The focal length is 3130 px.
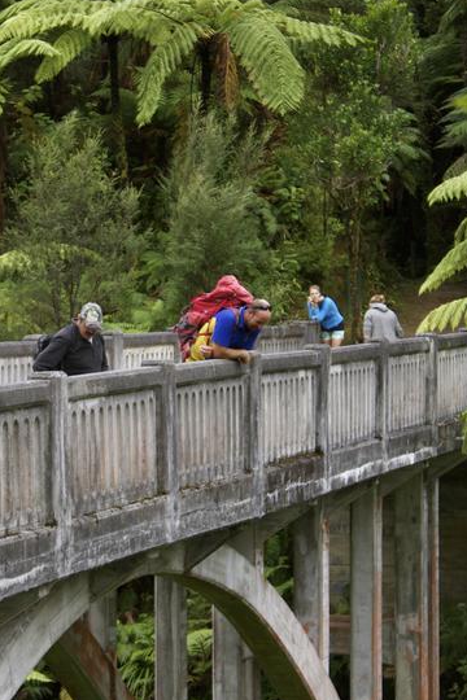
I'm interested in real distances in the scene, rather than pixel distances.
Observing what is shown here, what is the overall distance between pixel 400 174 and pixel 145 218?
21.1 ft

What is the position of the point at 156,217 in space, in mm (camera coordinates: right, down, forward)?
(-1205, -2075, 48949)

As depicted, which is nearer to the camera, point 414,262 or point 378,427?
point 378,427

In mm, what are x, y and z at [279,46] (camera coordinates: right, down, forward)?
(651, -4299, 44374)

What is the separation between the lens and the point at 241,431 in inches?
759

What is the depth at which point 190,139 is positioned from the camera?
41453mm

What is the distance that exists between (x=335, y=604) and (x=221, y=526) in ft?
60.8

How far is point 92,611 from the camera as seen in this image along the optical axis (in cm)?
2413

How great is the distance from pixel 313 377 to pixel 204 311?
4.31 feet

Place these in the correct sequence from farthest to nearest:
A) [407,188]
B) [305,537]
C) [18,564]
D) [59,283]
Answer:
[407,188] > [59,283] > [305,537] > [18,564]

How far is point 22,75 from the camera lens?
50918 millimetres

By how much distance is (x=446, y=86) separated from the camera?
5828cm

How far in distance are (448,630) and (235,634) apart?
6278 millimetres

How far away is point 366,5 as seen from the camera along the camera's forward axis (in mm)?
47664

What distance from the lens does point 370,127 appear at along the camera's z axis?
44.9m

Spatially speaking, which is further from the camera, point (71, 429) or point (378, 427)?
point (378, 427)

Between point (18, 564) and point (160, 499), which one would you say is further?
point (160, 499)

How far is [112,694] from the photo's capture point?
80.6ft

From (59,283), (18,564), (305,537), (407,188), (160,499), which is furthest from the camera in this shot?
(407,188)

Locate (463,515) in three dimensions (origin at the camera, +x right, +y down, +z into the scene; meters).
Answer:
(2.69, 1.93, 36.67)

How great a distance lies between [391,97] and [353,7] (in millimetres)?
3061

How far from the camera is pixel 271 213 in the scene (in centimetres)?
4622

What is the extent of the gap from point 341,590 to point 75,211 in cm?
547
